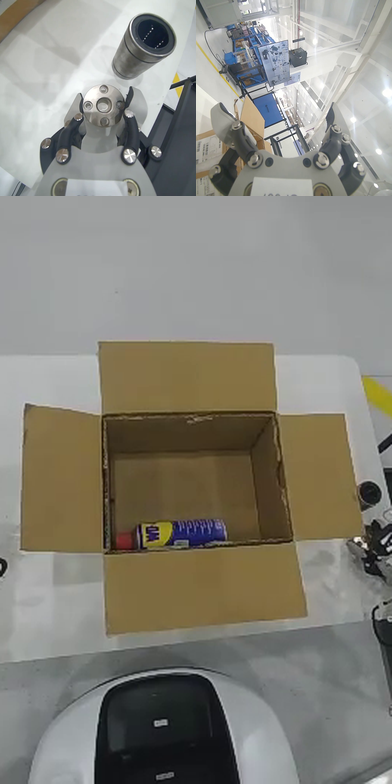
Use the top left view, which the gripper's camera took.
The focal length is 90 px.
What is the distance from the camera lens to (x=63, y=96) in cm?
13.4

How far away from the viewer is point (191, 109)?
1.231ft

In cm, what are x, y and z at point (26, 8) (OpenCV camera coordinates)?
(-12.8, -16.0, 13.5)

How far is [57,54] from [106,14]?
0.118 metres

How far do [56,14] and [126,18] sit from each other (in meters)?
0.130

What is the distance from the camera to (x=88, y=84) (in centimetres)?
13.8

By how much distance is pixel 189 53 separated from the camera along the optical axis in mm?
898

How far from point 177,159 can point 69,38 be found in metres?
0.538

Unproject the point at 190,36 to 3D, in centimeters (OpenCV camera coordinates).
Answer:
(115.8, -76.1, 92.5)

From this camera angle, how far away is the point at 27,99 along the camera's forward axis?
0.428 ft

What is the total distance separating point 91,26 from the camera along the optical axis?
14.8 centimetres

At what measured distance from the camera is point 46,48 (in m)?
0.139

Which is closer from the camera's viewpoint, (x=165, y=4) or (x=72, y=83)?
(x=72, y=83)

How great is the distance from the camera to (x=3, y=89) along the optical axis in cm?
12.9

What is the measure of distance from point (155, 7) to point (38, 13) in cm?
23.8

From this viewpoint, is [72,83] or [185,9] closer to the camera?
[72,83]

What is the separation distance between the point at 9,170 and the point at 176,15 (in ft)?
1.384

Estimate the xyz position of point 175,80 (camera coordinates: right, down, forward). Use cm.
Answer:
(83.8, -18.9, 88.3)

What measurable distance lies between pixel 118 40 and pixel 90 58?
6.0 centimetres

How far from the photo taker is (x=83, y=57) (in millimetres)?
141

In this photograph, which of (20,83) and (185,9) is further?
(185,9)
